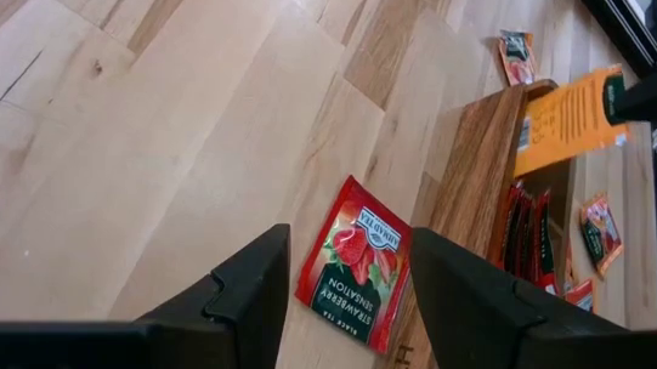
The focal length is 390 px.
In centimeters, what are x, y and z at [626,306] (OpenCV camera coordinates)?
(30.9, 12.7, 41.1)

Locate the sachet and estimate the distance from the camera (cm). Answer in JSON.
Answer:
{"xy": [355, 259], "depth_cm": 21.6}

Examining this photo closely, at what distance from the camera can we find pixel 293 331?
7.55 inches

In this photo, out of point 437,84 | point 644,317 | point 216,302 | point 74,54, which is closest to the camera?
point 216,302

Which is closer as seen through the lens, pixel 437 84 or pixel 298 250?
pixel 298 250

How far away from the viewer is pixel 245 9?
0.697 ft

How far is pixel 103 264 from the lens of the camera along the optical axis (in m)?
0.15

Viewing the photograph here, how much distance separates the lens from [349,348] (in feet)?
0.68

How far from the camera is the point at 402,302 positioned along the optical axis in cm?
23.2

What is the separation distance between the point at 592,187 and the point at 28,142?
484mm

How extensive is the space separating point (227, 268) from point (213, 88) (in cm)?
13.8

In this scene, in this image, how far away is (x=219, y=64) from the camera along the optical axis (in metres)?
0.20

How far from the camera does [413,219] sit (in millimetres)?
255

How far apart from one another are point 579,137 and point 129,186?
0.768 feet

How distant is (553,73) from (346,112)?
12.13 inches

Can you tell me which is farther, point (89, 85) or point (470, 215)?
point (470, 215)

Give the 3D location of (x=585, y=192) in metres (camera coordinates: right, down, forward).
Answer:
(0.269, 0.008, 0.411)

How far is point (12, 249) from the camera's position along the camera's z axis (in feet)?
0.45

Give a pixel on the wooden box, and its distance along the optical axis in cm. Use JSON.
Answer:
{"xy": [465, 199], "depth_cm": 24.2}
